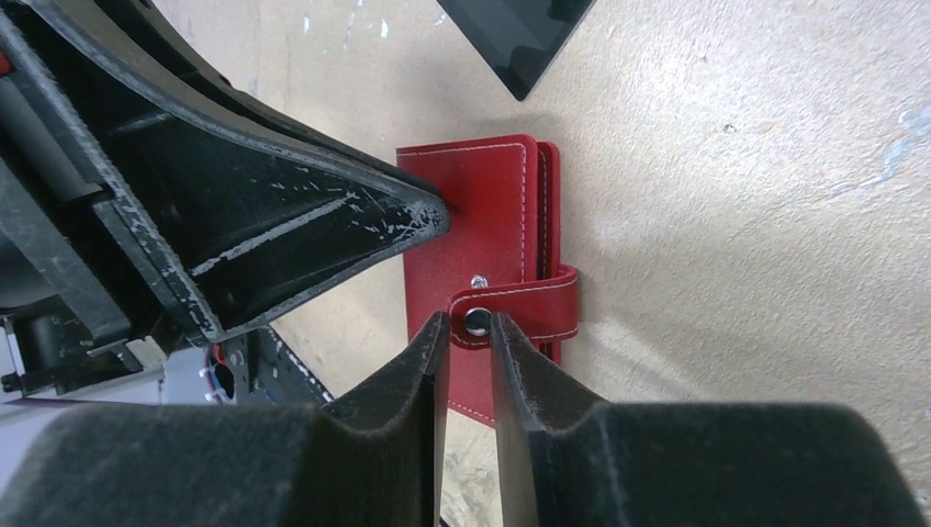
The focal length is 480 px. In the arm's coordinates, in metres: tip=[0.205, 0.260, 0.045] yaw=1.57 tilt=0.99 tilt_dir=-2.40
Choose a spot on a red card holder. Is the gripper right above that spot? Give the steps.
Red card holder: pixel (493, 175)
Going straight down, the gripper lands at: (471, 319)
Error right in the image ≈ -0.007 m, after correcting for the viewing angle (in raw pixels, the point is right of the landing spot)
Error up in the image ≈ 0.044 m
Image right, in the arm's axes = (cos(yaw), sin(yaw)) = (cos(1.57), sin(1.57)) = (0.001, 1.000)
Image up, in the arm's axes = (-sin(yaw), cos(yaw)) = (-1.000, 0.001)
Move = error right * image right + error up * image up = -0.007 * (0.001, 1.000) + 0.044 * (-1.000, 0.001) = (-0.044, -0.007) m
Goal = tip + move = (0.205, 0.260) + (-0.044, -0.007) = (0.161, 0.253) m
Distance to move = sqrt((-0.044)^2 + (-0.007)^2) = 0.045 m
Lined up (within 0.02 m)? 0.045 >= 0.02, so no
